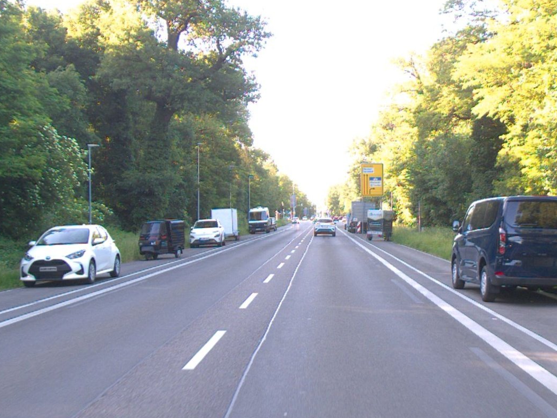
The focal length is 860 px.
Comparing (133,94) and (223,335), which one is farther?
(133,94)

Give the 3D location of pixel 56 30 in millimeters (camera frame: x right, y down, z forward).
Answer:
(-16180, -12461, 64605)

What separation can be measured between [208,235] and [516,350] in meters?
40.0

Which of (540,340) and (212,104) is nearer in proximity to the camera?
(540,340)

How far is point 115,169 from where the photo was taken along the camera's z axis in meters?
66.8

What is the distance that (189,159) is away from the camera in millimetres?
78631

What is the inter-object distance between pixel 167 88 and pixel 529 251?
44771mm

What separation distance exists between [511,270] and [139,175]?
48586mm

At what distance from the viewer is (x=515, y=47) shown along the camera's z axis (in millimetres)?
42406

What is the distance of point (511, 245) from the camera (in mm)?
15616

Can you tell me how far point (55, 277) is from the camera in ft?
72.6

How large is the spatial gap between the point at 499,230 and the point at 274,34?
152 ft

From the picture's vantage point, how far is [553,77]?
2875cm

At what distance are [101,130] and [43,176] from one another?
33.3 metres

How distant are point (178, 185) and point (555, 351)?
66.9m

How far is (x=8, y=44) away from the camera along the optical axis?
3621cm

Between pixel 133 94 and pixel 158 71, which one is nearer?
pixel 158 71

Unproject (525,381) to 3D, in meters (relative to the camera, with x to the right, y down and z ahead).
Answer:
(2.41, 1.60, 8.23)

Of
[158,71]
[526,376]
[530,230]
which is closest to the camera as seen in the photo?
[526,376]

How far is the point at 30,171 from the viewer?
32458 millimetres

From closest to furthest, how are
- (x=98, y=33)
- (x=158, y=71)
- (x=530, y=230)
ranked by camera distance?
1. (x=530, y=230)
2. (x=158, y=71)
3. (x=98, y=33)

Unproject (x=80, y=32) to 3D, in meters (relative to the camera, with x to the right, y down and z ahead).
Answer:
(-14.49, -12.41, 64.78)

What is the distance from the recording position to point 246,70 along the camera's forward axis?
62.4 m
